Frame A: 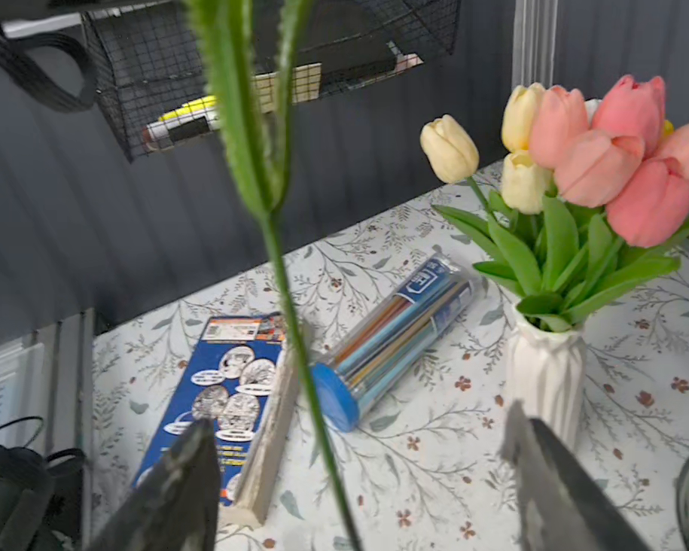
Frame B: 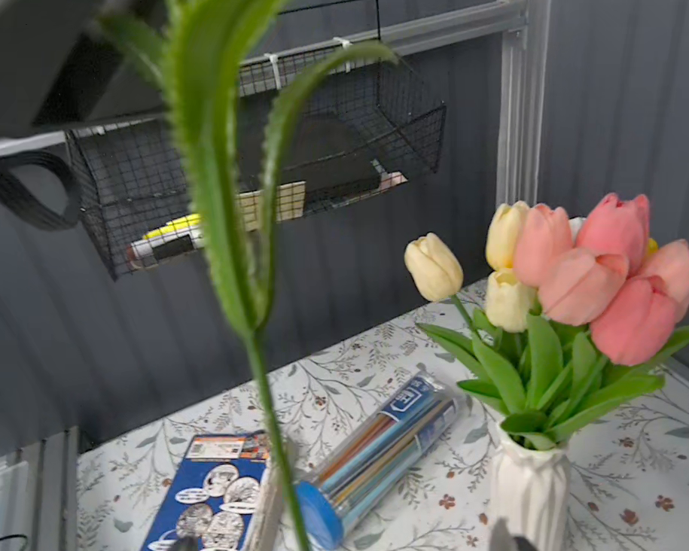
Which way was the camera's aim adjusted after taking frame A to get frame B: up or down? up
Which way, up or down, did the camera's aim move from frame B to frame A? down
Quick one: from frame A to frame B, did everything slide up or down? down
